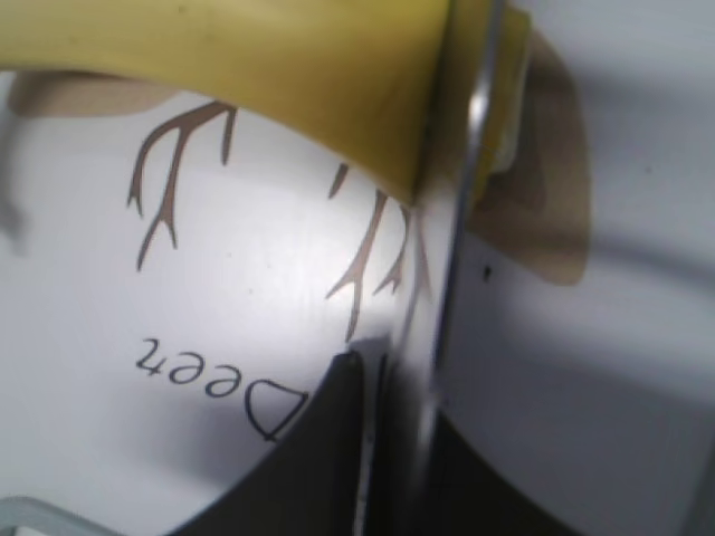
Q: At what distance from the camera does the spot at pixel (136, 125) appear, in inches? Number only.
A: 5.1
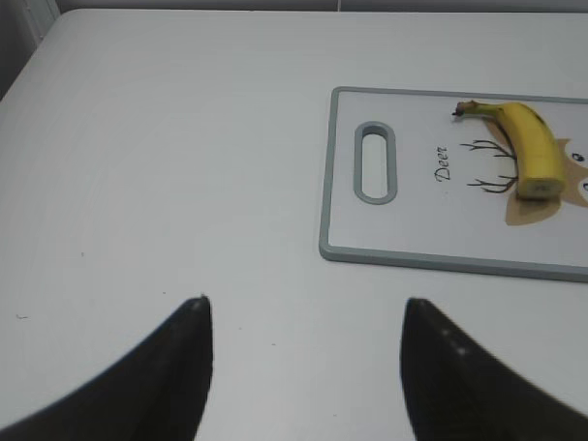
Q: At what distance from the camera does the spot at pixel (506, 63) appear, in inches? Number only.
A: 22.3
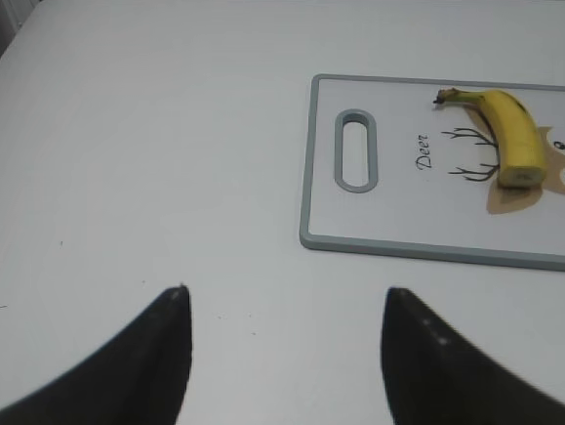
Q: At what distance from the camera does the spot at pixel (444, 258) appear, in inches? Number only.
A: 15.5
